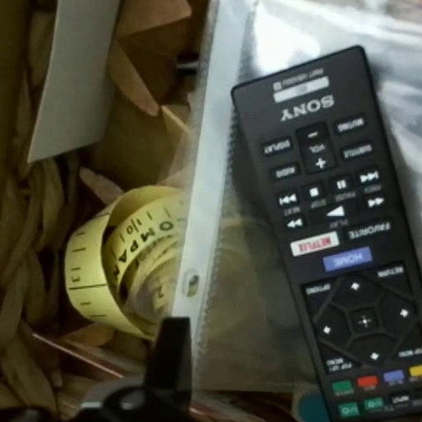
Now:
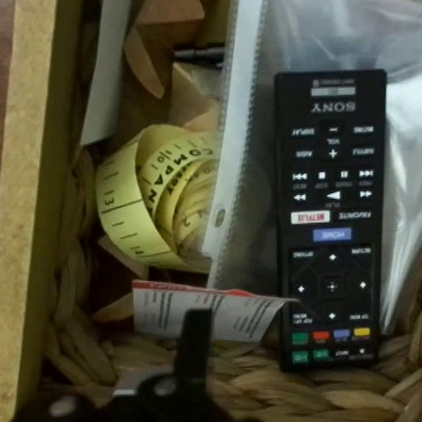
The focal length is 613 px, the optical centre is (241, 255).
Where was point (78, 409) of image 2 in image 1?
on the gripper
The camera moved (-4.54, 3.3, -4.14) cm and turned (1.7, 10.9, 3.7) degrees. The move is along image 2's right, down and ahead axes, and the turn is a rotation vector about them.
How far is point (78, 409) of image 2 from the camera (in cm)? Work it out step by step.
In image 1: it moves with the camera, so can't triangulate
Estimated depth ≈ 11.1 cm
